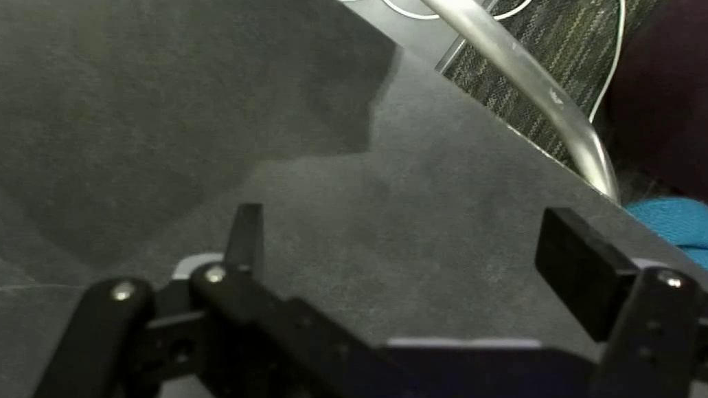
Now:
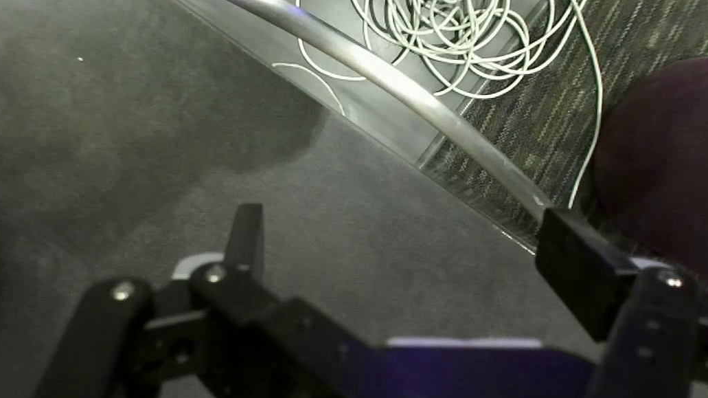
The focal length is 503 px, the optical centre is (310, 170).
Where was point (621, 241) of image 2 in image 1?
[636, 179]
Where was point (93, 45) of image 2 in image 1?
out of view
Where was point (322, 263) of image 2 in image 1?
[264, 171]
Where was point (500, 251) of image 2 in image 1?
[502, 154]
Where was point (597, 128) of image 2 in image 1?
[616, 53]
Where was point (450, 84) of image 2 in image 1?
hidden
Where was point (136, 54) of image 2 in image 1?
out of view
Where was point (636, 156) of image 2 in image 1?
[661, 81]
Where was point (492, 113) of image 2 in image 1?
hidden
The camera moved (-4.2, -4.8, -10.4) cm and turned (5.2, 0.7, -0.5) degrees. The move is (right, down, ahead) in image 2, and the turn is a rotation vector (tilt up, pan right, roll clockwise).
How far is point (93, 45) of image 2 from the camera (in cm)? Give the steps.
Same point in image 1: out of view, so can't triangulate
Depth by eye ≈ 35.8 cm
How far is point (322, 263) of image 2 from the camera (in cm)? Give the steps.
Same point in image 1: (264, 171)
Lens distortion: small
Without the rotation = (264, 171) rotated by (-5.2, -0.7, 0.5) degrees = (257, 216)
Parallax in x = 257 − 322 = -65 px
Pixels from centre = 257 − 310 = -53 px
Depth = (focal length × move right − pixels from centre × move ahead) / parallax = (503 × (-4.2) − (-53) × (-10.4)) / (-65) = (-2112.6 − 551.2) / (-65) = -2663.8 / (-65) = 41.0 cm
